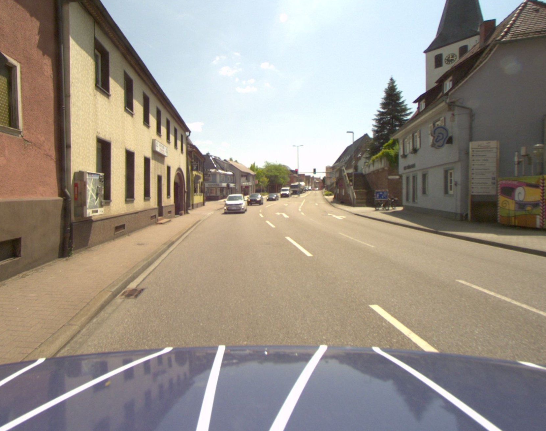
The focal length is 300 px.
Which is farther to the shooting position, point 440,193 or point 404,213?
point 404,213

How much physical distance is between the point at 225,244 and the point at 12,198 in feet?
19.5

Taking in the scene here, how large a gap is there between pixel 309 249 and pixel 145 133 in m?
7.88

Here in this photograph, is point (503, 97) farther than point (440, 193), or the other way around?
point (440, 193)

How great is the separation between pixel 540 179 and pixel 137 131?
46.4 feet

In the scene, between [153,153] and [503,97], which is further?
[503,97]

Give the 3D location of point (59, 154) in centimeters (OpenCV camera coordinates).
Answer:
(-442, -124, 543)

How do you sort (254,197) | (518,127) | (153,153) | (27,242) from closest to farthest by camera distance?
(27,242) → (153,153) → (518,127) → (254,197)

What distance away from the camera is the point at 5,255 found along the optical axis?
420cm

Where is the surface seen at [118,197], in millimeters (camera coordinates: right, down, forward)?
(-4813, -545, 8578)

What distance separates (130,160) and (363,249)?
802 centimetres

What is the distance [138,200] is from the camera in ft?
34.3

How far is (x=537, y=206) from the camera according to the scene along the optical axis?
1218 cm

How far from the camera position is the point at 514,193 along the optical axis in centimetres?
1289

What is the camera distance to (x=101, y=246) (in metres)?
7.41

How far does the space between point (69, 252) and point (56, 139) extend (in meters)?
2.41

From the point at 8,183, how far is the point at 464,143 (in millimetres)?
16885

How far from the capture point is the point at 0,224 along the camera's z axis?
12.8 feet

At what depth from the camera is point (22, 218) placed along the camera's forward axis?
438 cm

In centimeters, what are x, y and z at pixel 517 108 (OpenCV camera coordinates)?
(1015, -463, 1459)

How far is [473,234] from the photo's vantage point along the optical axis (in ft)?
39.1

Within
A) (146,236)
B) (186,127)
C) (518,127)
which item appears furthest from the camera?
(186,127)

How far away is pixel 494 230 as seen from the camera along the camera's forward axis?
12.7 meters
